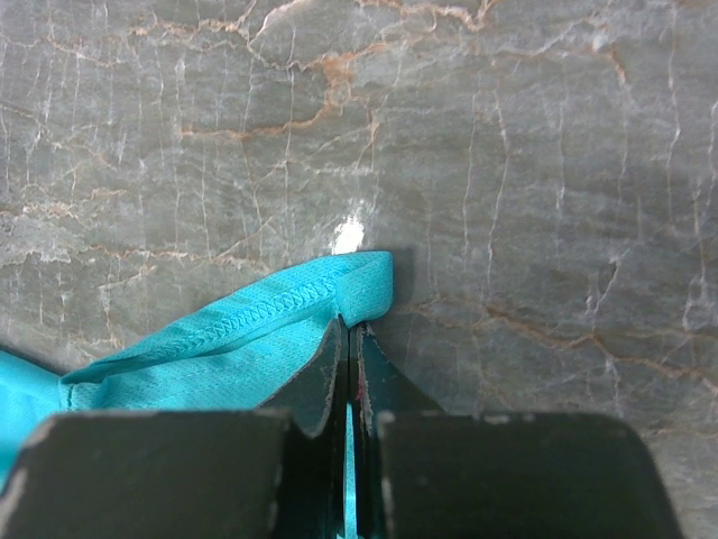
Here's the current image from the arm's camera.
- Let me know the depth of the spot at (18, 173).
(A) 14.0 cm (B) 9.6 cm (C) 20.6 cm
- C
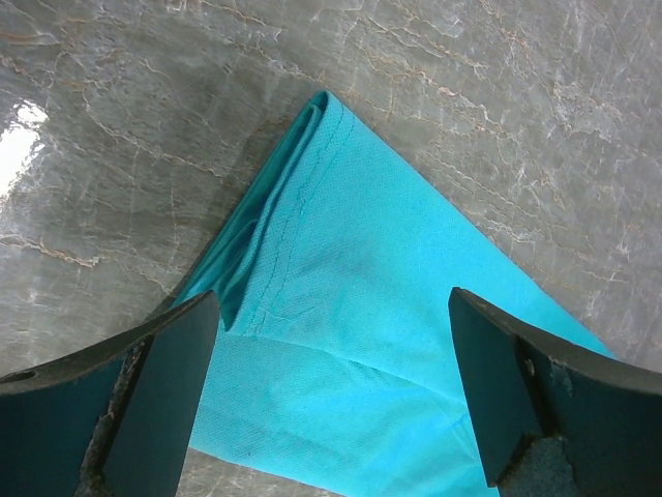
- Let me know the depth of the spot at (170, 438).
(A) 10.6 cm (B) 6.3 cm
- A
